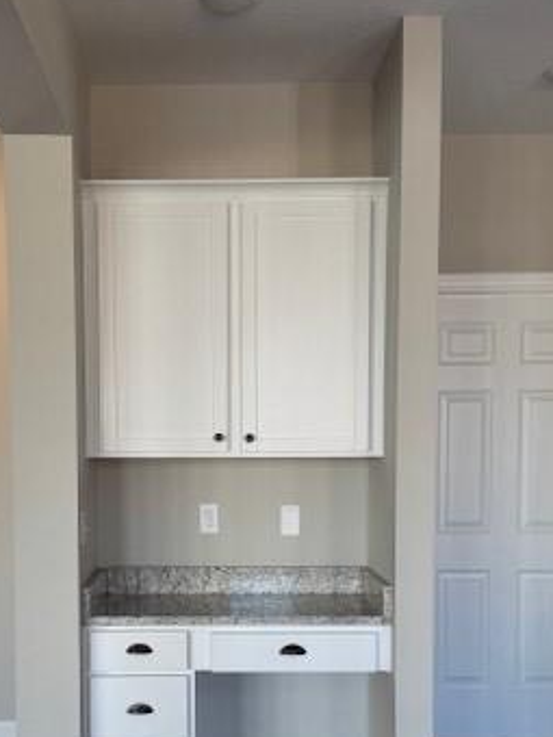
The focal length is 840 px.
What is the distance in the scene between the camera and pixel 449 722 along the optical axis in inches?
154

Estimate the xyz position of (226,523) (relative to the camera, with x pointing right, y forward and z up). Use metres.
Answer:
(-0.20, 3.37, -0.63)

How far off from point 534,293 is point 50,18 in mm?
2490

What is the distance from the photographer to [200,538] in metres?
3.35

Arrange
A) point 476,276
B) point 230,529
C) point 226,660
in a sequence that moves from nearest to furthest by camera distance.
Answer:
point 226,660 → point 230,529 → point 476,276

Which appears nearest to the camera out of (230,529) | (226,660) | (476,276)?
(226,660)

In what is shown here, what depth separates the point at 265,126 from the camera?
3.51m

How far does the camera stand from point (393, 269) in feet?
9.93

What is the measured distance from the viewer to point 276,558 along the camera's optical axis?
3373mm

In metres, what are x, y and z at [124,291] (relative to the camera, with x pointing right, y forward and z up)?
(-0.56, 3.12, 0.28)

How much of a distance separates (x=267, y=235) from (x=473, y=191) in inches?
52.3

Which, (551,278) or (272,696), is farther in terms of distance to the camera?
(551,278)

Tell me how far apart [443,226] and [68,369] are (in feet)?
6.63

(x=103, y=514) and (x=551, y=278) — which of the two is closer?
(x=103, y=514)

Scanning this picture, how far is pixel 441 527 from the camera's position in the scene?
158 inches

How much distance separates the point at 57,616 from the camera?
274 cm

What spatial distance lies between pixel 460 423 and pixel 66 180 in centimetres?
216

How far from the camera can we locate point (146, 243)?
3134 millimetres

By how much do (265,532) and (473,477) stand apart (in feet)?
3.88

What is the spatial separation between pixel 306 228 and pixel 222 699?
1.87 m

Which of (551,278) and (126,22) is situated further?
(551,278)

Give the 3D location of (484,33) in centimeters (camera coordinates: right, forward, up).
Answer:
(70, 317, 113)

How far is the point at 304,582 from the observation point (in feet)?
10.9
